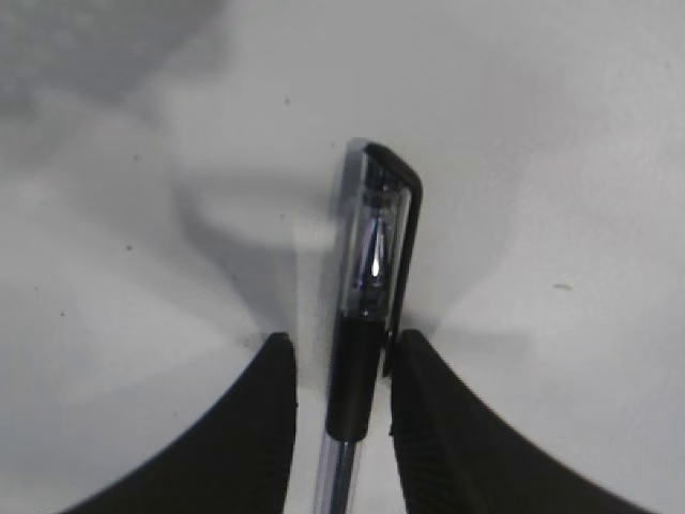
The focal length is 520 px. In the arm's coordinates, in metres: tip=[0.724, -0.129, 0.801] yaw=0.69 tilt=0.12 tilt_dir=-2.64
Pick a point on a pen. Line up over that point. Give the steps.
Pen: pixel (364, 354)
Going straight down, the gripper lands at: (339, 346)
Error right in the image ≈ 0.006 m
Error up in the image ≈ 0.001 m
Image right, in the arm's axes = (cos(yaw), sin(yaw)) = (cos(0.69), sin(0.69)) = (0.771, 0.637)
Image up, in the arm's axes = (-sin(yaw), cos(yaw)) = (-0.637, 0.771)
Move = error right × image right + error up × image up = 0.006 × (0.771, 0.637) + 0.001 × (-0.637, 0.771) = (0.004, 0.005) m
Goal = tip + move = (0.724, -0.129) + (0.004, 0.005) = (0.728, -0.124) m
Length of the move = √(0.004² + 0.005²) = 0.006 m
Already lined up (within 0.02 m)? 0.006 < 0.02, so yes
